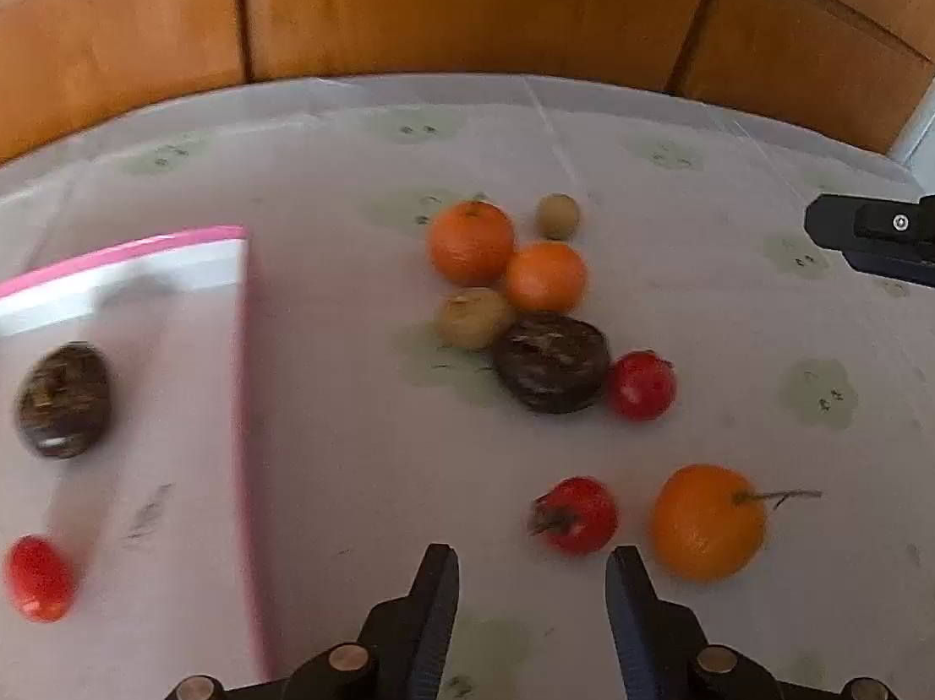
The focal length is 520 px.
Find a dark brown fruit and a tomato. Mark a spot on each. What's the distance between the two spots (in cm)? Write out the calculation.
Dark brown fruit: pixel (549, 357), depth: about 19.0 cm
Tomato: pixel (577, 513), depth: about 16.2 cm
Gap in the image plane: about 5.3 cm
Depth gap = 19.0 - 16.2 = 2.8 cm
Distance = sqrt(gap in the image plane^2 + depth gap^2) = sqrt(5.3^2 + 2.8^2) = 6.0 cm
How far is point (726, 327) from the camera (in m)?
0.252
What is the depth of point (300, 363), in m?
0.191
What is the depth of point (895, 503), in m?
0.217
